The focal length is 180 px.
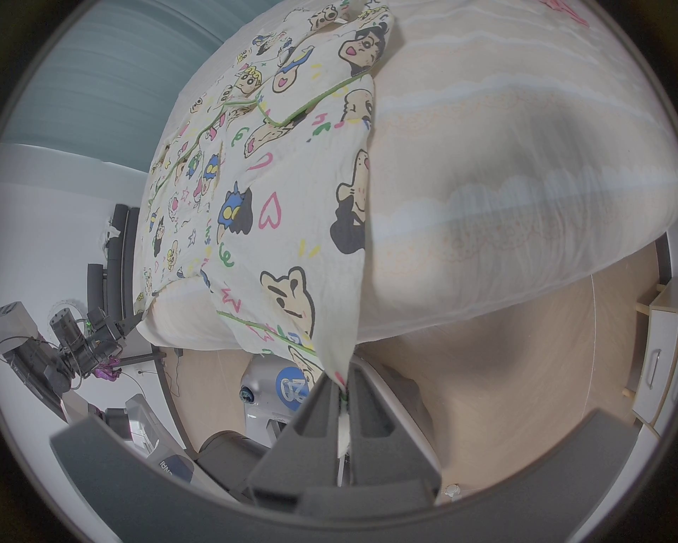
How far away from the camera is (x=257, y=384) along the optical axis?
367 mm

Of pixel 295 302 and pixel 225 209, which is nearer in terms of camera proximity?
pixel 295 302

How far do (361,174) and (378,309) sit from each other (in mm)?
71

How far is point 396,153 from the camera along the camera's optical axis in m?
0.087

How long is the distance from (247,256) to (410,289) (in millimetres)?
98

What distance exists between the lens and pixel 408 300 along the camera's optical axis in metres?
0.094

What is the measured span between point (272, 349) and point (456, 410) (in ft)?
2.035

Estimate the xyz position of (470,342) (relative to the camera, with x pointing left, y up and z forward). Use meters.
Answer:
(-0.363, -0.196, 0.419)

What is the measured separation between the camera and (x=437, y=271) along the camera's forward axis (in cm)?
8.4

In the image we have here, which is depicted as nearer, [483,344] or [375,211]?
[375,211]

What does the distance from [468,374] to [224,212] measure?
638 millimetres

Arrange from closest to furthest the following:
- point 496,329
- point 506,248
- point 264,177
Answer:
point 506,248 → point 264,177 → point 496,329

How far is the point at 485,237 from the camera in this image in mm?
73

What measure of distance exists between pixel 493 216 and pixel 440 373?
53.5cm

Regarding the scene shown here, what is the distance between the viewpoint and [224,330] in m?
0.161

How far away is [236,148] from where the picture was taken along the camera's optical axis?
124 millimetres

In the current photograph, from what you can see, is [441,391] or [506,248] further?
[441,391]

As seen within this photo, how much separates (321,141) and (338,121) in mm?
15

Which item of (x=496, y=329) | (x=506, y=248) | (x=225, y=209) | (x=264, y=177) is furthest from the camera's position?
(x=496, y=329)

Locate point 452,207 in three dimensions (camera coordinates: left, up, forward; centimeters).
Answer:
(-5.5, 3.1, 7.7)

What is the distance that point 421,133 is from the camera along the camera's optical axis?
8.2 centimetres

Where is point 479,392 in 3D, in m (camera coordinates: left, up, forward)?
(-0.412, -0.354, 0.391)

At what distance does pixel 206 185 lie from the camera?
0.164 meters
